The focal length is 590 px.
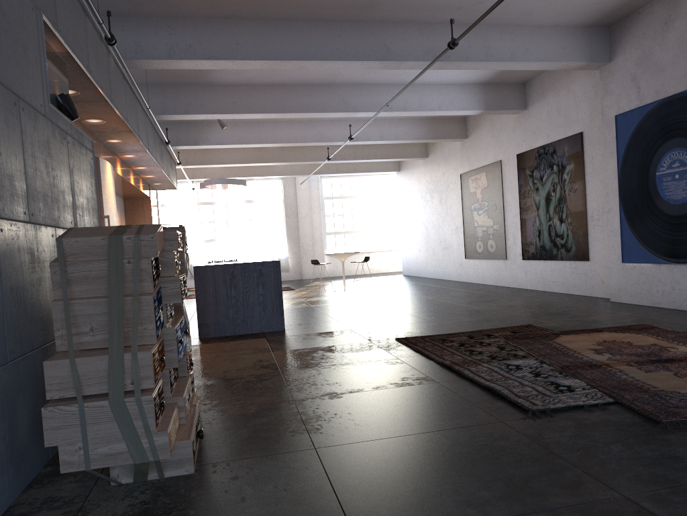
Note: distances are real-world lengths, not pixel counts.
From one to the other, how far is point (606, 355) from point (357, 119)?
9863 millimetres

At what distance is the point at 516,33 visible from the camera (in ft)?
26.9

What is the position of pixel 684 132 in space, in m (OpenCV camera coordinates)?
(3.86, -1.70, 7.26)

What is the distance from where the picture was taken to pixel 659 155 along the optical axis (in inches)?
304

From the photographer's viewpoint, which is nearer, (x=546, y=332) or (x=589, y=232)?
(x=546, y=332)

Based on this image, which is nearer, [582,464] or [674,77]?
[582,464]

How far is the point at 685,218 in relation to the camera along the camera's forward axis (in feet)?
24.1

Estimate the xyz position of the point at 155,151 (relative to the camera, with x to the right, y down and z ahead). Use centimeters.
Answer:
(-357, -200, 994)

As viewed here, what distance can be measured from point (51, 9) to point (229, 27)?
11.3ft

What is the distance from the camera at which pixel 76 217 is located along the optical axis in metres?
4.34

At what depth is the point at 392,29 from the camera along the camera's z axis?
7.78m

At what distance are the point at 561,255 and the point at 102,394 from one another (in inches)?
359

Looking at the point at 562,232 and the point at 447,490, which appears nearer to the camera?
the point at 447,490

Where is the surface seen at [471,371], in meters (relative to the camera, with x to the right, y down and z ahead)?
(0.81, 0.80, 4.69)

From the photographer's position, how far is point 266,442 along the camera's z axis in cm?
339

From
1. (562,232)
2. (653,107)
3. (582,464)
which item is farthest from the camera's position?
(562,232)

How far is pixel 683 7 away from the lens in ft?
23.4

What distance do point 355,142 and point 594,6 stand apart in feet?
22.6

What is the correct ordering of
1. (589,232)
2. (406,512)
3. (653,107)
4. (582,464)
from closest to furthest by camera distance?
(406,512) < (582,464) < (653,107) < (589,232)

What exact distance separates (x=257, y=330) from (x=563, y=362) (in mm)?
4498

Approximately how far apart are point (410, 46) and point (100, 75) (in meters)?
3.95

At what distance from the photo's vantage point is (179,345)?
11.4 feet

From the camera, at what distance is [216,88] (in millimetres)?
10075
